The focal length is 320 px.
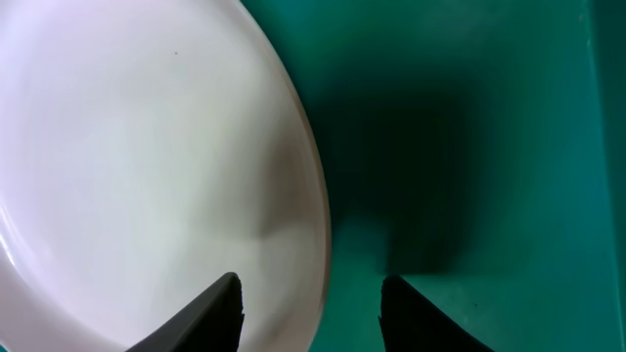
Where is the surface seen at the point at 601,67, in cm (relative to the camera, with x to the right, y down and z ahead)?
(7.4, -2.7, 8.0)

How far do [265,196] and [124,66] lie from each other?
2.78 inches

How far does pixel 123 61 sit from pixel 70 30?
1.08 inches

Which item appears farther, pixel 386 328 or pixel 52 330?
pixel 52 330

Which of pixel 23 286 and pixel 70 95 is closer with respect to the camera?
pixel 70 95

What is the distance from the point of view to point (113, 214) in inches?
5.21

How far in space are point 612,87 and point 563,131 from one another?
1.4 cm

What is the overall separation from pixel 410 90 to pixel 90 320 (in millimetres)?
173

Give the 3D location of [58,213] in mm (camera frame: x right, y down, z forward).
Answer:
(-115, 18, 143)

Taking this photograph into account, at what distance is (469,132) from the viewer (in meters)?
0.092

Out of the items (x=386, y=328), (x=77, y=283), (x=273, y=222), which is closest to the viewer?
(x=386, y=328)

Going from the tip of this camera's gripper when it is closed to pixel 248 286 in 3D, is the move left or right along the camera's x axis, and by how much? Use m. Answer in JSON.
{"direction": "left", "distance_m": 0.023}

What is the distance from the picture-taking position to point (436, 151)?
0.315 feet

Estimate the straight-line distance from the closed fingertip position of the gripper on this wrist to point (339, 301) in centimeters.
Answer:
2.6

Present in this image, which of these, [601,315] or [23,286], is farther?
[23,286]

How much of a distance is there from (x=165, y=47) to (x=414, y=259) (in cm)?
11.0

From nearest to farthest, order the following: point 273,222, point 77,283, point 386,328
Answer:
1. point 386,328
2. point 273,222
3. point 77,283

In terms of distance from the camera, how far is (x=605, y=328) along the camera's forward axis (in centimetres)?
9.2

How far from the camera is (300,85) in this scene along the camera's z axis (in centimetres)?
10.3

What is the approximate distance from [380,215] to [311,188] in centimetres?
2.5

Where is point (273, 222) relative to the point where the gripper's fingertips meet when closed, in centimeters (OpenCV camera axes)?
(-1.2, -1.8, 1.5)

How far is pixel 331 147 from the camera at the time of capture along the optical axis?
0.344ft

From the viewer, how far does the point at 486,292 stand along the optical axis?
3.96 inches

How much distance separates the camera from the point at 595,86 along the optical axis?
0.081 m

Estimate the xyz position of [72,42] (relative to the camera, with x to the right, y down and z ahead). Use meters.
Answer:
(-0.090, -0.050, 0.119)

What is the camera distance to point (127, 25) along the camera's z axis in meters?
0.113

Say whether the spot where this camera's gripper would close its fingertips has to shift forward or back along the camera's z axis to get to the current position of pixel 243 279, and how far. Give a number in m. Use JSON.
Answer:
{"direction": "forward", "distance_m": 0.023}
